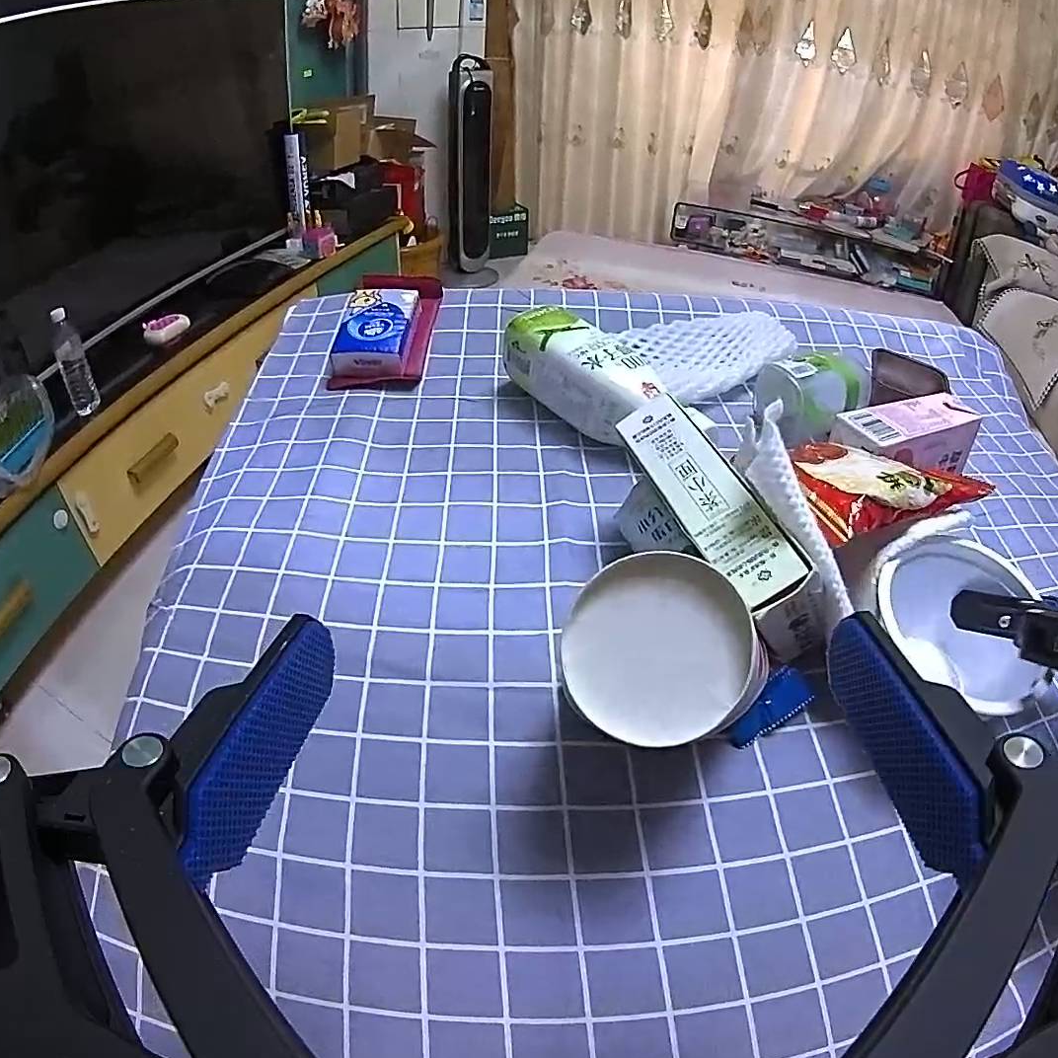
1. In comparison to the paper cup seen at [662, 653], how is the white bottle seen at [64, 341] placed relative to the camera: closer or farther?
farther
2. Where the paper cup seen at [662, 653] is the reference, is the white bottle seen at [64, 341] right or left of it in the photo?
left
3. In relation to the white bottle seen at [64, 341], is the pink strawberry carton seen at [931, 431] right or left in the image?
right
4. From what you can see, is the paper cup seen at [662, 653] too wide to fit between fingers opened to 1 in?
yes
